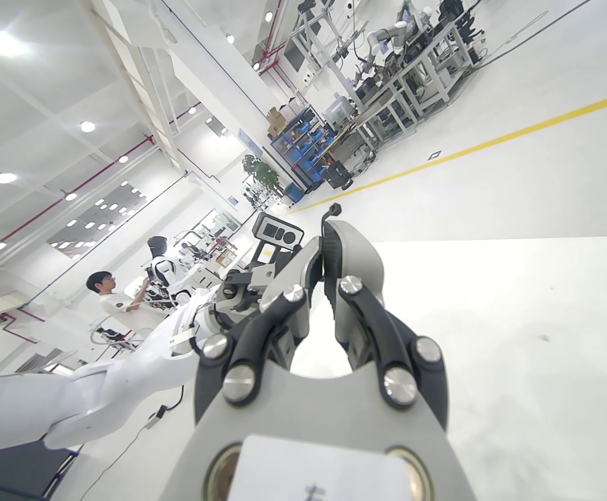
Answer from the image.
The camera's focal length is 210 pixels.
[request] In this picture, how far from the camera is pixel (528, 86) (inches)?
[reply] 78.6 inches
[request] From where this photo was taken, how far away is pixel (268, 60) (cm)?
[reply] 616.3 centimeters
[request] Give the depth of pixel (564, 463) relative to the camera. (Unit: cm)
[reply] 20.7 centimeters
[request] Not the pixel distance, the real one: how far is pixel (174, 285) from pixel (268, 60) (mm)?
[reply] 6780 millimeters
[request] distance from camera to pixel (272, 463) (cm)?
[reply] 4.5 centimeters
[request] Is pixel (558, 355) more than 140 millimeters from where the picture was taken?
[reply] yes
